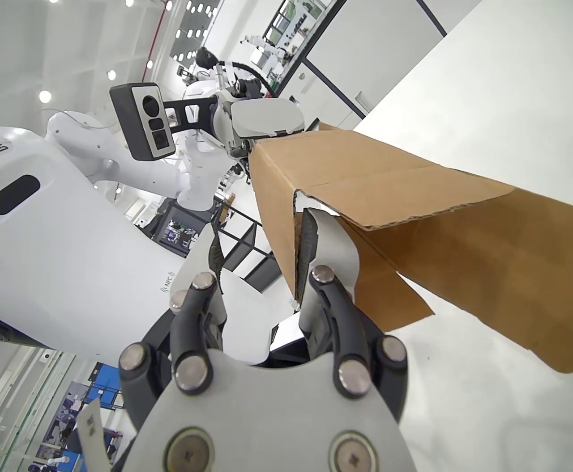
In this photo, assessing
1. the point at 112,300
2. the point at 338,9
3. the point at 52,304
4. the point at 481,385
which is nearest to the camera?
the point at 481,385

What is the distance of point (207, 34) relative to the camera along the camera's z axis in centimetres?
485.2

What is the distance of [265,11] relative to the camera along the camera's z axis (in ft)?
14.99

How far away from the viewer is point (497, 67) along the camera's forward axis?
0.29 m

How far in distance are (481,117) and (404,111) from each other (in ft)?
0.64

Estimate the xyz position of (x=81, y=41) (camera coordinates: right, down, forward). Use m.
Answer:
(-3.228, -3.120, 3.197)

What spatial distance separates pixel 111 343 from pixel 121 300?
0.209 feet

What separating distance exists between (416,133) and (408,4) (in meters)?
0.61

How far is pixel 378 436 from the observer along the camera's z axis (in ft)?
0.15

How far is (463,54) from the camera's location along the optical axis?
0.37 metres

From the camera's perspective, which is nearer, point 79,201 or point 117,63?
point 79,201

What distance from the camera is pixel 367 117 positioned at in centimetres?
58.6

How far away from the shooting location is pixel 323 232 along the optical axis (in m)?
0.10

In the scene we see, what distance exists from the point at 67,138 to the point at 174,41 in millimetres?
6634

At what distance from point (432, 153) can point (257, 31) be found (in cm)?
640.3

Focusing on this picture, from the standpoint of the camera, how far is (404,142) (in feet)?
1.34

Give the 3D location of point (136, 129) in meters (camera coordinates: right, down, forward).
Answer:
(-0.129, -0.092, 0.194)

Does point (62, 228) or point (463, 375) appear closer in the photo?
point (463, 375)

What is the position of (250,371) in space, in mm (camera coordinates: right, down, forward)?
(-8, 40, 60)

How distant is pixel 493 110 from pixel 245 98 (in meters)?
0.35

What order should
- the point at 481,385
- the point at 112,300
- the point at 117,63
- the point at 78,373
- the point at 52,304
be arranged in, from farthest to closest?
1. the point at 117,63
2. the point at 78,373
3. the point at 112,300
4. the point at 52,304
5. the point at 481,385

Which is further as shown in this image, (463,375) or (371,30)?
(371,30)

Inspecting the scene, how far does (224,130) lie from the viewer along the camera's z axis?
23.6 cm
